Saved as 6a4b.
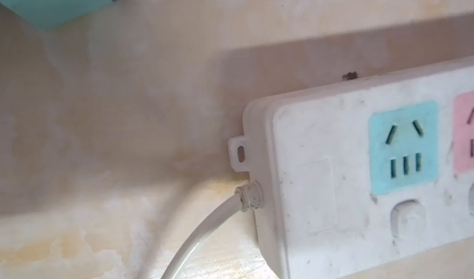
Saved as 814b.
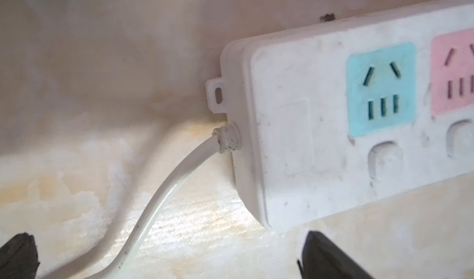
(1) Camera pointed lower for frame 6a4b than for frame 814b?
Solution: No.
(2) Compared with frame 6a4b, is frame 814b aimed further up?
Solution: No.
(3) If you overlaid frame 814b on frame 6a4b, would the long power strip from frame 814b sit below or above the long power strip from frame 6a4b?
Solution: Above.
